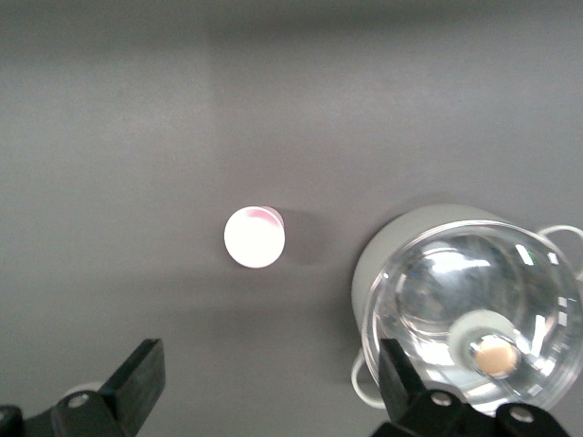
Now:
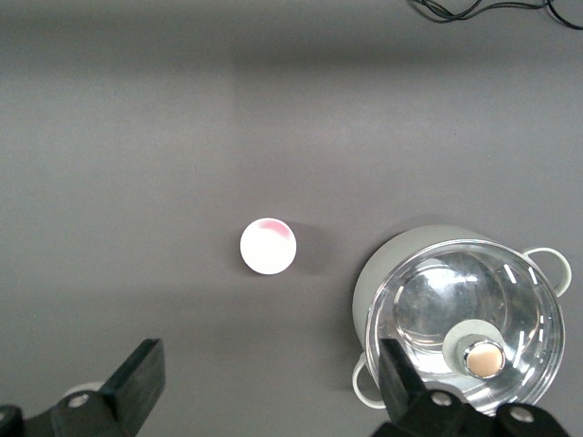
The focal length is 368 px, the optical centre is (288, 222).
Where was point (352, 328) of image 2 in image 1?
[352, 320]
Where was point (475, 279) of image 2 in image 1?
[486, 263]
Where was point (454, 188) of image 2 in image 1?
[460, 163]
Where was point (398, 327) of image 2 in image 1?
[402, 317]
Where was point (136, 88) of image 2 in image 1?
[108, 72]
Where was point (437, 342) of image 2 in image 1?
[445, 331]
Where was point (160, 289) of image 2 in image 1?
[149, 286]
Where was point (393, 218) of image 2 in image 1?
[392, 199]
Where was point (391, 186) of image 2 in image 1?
[389, 164]
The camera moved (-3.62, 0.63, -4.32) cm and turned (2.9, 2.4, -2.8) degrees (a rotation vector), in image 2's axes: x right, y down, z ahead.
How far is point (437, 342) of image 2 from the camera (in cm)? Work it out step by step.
Match in image 1: (445, 331)
Lens distortion: small
Corrected for the turn = (445, 331) rotated by (-2.9, -2.4, 2.8) degrees = (424, 357)
Parallax in y = 357 - 342 = 15 px
Pixels from centre = 357 - 222 = 135 px
Depth = (focal length × move down - pixels from centre × move ahead) / parallax = (368 × 0.63 - 135 × (-4.32)) / 15 = (231.84 - (-583.2)) / 15 = 815.04 / 15 = 54.3 cm
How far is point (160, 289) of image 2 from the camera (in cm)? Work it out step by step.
Match in image 1: (149, 286)
Lens distortion: small
Corrected for the turn = (149, 286) rotated by (-2.9, -2.4, 2.8) degrees = (126, 299)
Parallax in x = 126 - 160 = -34 px
Pixels from centre = 126 - 288 = -162 px
Depth = (focal length × move right - pixels from centre × move ahead) / parallax = (368 × (-3.62) - (-162) × (-4.32)) / (-34) = (-1332.16 - 699.84) / (-34) = -2032 / (-34) = 59.8 cm
